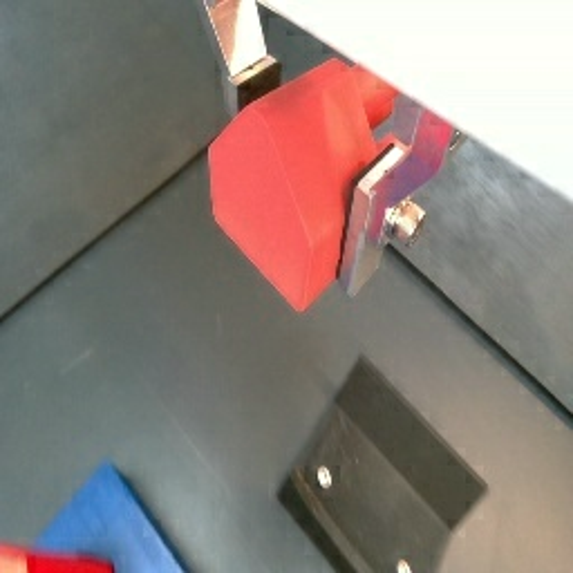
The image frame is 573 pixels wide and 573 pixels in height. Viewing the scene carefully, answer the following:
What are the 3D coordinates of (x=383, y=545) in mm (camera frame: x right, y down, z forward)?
(80, 147, 266)

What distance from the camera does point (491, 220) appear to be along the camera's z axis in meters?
0.343

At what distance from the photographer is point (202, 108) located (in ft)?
1.312

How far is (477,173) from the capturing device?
0.345m

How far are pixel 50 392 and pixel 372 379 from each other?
10.55 inches

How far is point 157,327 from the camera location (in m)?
0.323

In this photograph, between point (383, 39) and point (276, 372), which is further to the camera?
point (276, 372)

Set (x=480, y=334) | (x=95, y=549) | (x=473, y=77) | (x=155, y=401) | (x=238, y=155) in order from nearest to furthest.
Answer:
(x=473, y=77)
(x=238, y=155)
(x=95, y=549)
(x=155, y=401)
(x=480, y=334)

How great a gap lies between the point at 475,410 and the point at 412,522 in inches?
4.25

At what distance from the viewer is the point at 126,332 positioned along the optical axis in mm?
317

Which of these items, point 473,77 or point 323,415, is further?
point 323,415

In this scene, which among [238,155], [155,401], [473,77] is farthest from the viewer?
[155,401]

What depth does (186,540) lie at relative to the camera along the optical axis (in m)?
0.259

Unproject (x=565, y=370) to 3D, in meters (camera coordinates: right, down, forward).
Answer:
(0.269, 0.058, 0.327)

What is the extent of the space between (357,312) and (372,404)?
3.23 inches

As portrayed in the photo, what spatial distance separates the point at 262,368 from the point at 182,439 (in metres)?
0.082

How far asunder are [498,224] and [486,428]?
147 millimetres

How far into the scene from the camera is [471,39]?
6.1 cm

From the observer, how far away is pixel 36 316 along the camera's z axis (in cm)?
31.3

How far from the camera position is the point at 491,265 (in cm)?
34.5

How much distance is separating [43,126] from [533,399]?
1.622ft

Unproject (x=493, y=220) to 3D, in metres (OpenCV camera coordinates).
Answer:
(0.210, -0.050, 0.342)

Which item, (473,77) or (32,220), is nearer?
(473,77)
